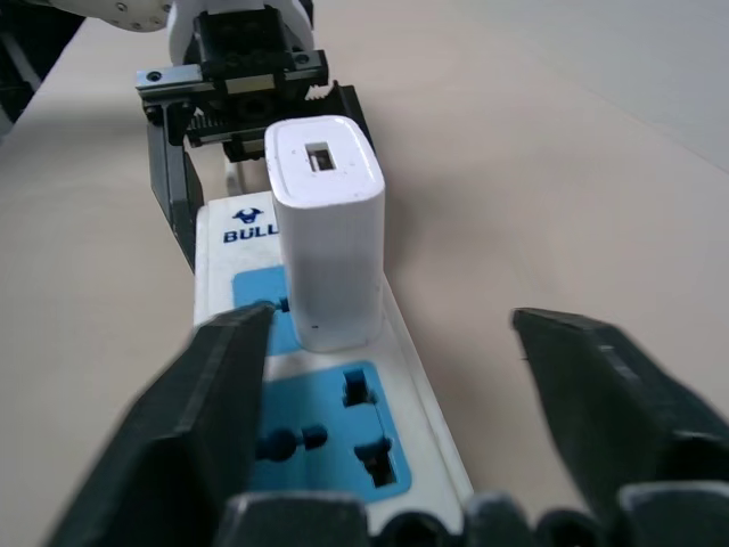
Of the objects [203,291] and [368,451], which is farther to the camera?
[203,291]

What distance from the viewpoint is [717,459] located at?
61 millimetres

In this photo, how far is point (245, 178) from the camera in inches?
9.01

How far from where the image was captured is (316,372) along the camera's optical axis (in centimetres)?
11.3

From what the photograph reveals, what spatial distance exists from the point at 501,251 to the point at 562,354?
10.9 cm

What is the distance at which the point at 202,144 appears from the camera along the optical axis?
0.623 ft

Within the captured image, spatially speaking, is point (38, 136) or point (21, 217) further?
point (38, 136)

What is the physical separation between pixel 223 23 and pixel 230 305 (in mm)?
122

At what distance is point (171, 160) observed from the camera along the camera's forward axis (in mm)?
171

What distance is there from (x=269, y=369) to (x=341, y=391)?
0.063ft

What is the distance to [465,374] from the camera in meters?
0.143

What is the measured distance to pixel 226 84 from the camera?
0.172m

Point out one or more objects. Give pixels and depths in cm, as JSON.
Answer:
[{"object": "white charger", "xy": [328, 241], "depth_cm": 9.9}]

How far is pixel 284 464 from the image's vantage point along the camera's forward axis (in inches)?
3.85

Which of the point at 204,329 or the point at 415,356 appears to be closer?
the point at 204,329

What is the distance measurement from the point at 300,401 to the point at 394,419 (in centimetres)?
2.3

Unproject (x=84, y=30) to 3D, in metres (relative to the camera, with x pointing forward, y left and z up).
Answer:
(0.430, 0.264, 0.234)

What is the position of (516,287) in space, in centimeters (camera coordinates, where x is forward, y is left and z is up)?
(17.2, -6.1, -0.6)
